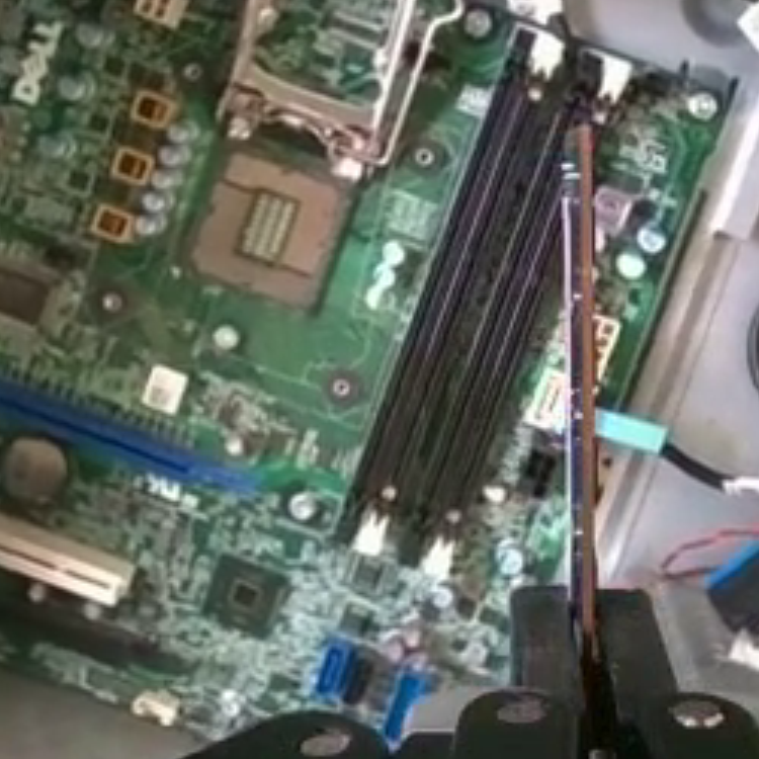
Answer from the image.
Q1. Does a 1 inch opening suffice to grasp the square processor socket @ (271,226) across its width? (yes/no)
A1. No

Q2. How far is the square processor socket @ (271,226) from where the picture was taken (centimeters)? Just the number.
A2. 36.7

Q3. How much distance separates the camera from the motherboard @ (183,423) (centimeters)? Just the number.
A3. 37.2

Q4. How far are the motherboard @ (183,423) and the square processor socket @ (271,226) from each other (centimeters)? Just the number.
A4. 6.7

